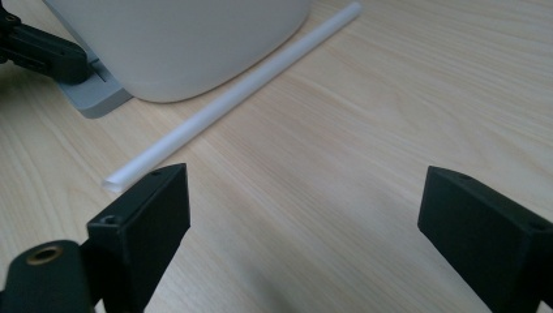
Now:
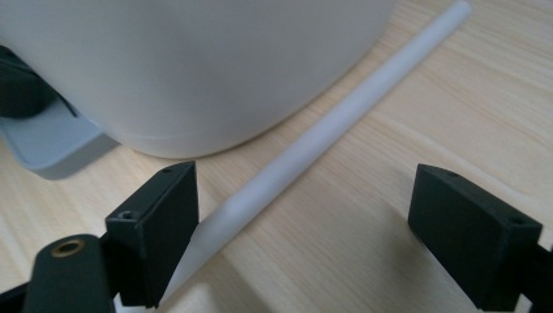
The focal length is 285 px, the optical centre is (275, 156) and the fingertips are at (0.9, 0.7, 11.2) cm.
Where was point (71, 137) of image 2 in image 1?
[103, 92]
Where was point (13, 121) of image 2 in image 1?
[69, 86]
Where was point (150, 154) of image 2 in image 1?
[150, 100]
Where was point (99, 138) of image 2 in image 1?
[120, 92]
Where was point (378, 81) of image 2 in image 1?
[291, 52]
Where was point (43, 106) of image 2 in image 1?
[86, 77]
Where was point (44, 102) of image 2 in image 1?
[87, 75]
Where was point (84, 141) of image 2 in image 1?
[111, 93]
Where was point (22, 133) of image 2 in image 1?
[74, 91]
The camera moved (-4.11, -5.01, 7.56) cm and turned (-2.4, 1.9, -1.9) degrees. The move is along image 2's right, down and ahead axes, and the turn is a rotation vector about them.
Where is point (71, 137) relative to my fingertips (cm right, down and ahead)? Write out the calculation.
Same point in image 1: (103, 92)
Lens distortion: small
Without the rotation = (103, 92) rotated by (2.4, -1.9, 1.9) degrees = (90, 72)
Parallax in y = 72 - 137 = -65 px
Pixels from centre = 72 - 156 = -84 px
Depth = (focal length × move down - pixels from centre × move ahead) / parallax = (285 × (-5.01) - (-84) × 7.56) / (-65) = (-1427.85 - (-635.04)) / (-65) = -792.81 / (-65) = 12.2 cm
Right of the camera ≈ -8.9 cm
Down from the camera ≈ -0.8 cm
Offset = (right, down, depth) - fingertips = (-8.9, -0.8, 12.2) - (0.9, 0.7, 11.2) = (-9.8, -1.5, 1.0) cm
Would the fingertips close on that exact spot? no
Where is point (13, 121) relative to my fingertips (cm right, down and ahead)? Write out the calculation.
Same point in image 1: (69, 86)
Lens distortion: small
Without the rotation = (69, 86) rotated by (2.4, -1.9, 1.9) degrees = (54, 64)
Parallax in y = 64 - 121 = -57 px
Pixels from centre = 64 - 156 = -92 px
Depth = (focal length × move down - pixels from centre × move ahead) / parallax = (285 × (-5.01) - (-92) × 7.56) / (-57) = (-1427.85 - (-695.52)) / (-57) = -732.33 / (-57) = 12.8 cm
Right of the camera = (x - centre x) × depth / focal length = (13 - 275) × 12.8 / 285 = -11.8 cm
Down from the camera = (y - centre y) × depth / focal length = (121 - 156) × 12.8 / 285 = -1.6 cm
Offset = (right, down, depth) - fingertips = (-11.8, -1.6, 12.8) - (0.9, 0.7, 11.2) = (-12.7, -2.3, 1.6) cm
Would the fingertips close on that exact spot? no
